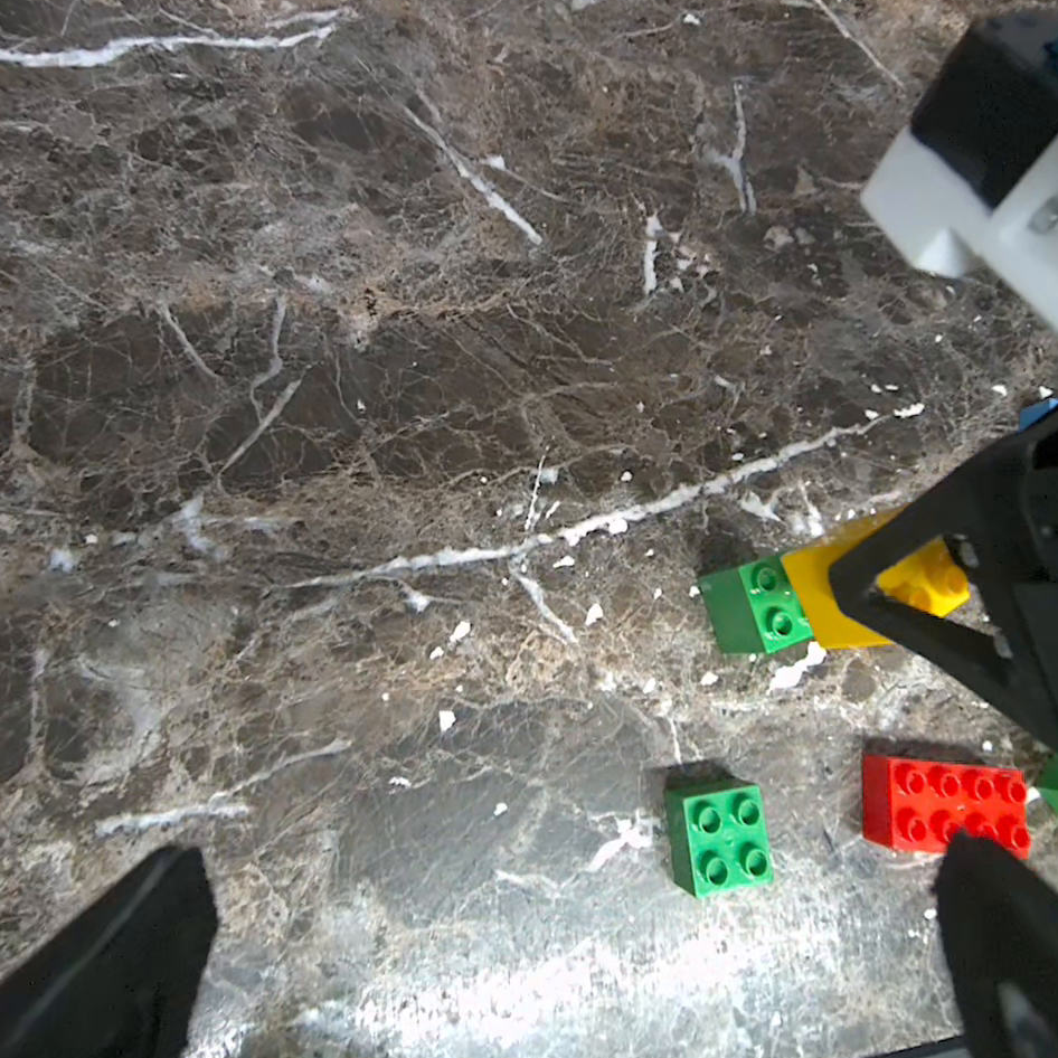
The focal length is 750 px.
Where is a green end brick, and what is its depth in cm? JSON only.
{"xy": [711, 813], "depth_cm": 27.8}
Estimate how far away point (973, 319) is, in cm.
39.2
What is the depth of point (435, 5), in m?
0.359
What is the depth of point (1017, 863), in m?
0.084
